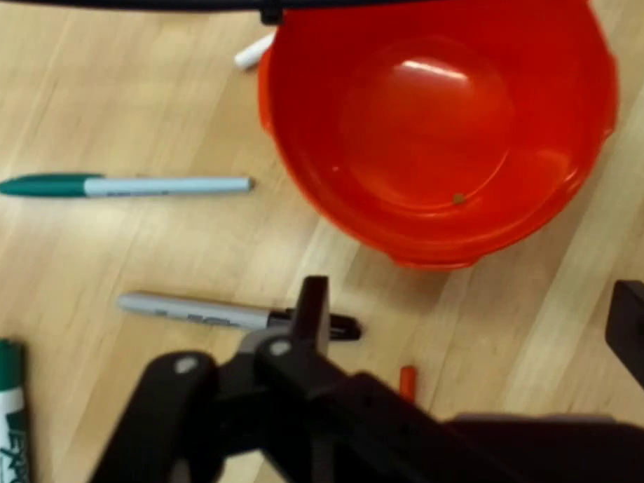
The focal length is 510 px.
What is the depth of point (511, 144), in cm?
27.3
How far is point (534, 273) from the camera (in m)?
0.286
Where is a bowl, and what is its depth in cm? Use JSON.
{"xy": [426, 127], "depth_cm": 27.9}
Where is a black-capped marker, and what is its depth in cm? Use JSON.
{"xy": [209, 312], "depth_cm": 28.5}
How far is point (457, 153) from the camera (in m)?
0.278
